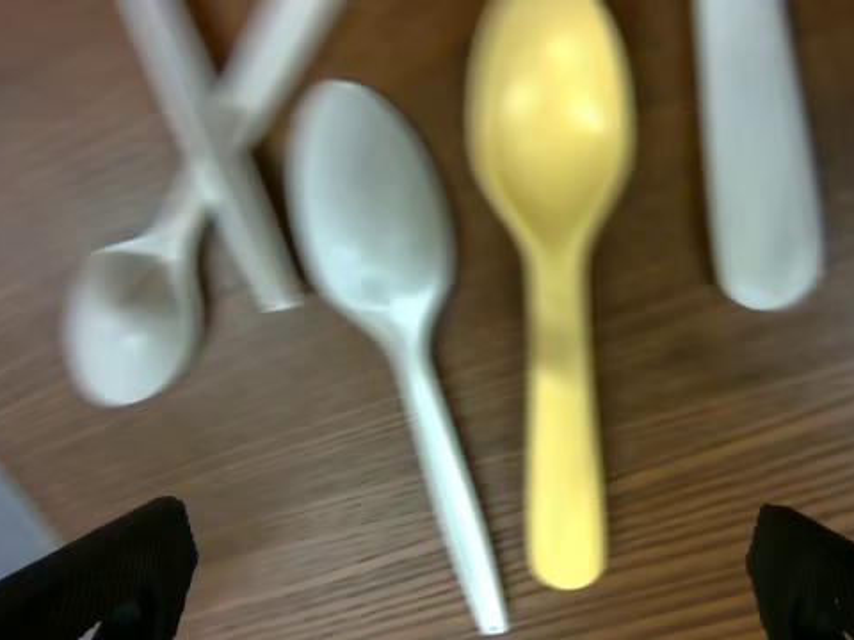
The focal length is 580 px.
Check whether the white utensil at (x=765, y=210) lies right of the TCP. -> Yep
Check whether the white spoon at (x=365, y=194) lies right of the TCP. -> Nope
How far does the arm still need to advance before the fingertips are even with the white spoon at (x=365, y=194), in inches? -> Close to 2.8 inches.
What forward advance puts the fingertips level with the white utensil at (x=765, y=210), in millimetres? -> Roughly 58 millimetres.
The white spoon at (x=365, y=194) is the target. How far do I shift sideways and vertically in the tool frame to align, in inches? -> Move 1.0 inches to the left and 1.6 inches up.
